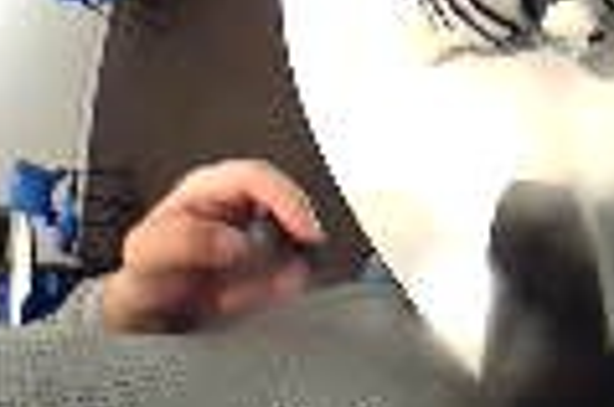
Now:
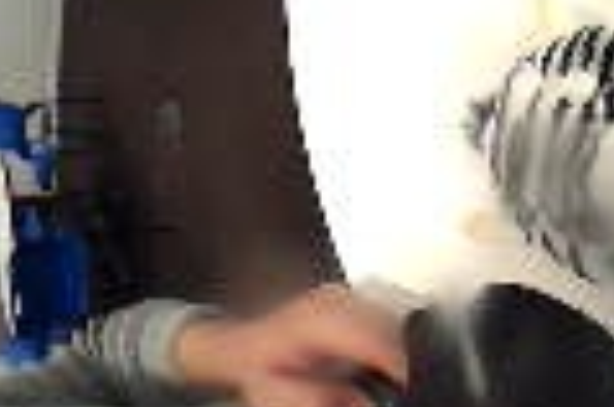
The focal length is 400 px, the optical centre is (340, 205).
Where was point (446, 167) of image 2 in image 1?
[394, 38]
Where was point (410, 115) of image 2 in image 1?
[368, 17]
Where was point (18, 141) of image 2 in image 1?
[44, 207]
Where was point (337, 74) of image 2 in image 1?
[319, 11]
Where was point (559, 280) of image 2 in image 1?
[487, 80]
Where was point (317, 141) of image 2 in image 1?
[303, 59]
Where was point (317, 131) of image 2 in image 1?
[303, 52]
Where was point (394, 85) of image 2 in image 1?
[357, 2]
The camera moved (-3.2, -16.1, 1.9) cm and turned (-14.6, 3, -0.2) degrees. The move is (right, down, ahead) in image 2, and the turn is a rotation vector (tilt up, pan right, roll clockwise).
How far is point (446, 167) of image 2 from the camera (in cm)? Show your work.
In image 1: (394, 38)
Lens distortion: too large to triangulate
Depth: about 21.2 cm
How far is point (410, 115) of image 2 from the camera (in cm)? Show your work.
In image 1: (368, 17)
Lens distortion: too large to triangulate
Depth: about 22.4 cm
